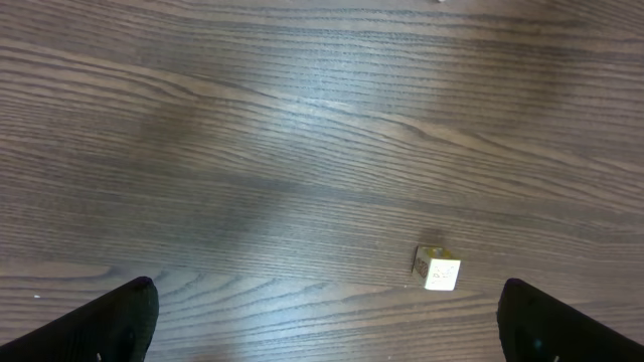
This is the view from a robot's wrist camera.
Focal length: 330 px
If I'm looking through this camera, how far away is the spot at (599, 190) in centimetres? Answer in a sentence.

The range from the camera to the spot at (599, 190) is 35.1 centimeters.

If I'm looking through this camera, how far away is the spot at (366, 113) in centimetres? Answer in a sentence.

The spot at (366, 113) lies at roughly 28.1 centimeters from the camera.

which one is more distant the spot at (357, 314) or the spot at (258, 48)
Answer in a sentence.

Seen from the camera, of the spot at (357, 314) and the spot at (258, 48) the further one is the spot at (357, 314).

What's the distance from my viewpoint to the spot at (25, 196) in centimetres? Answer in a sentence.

The estimated depth of the spot at (25, 196) from the camera is 24.2 centimeters.

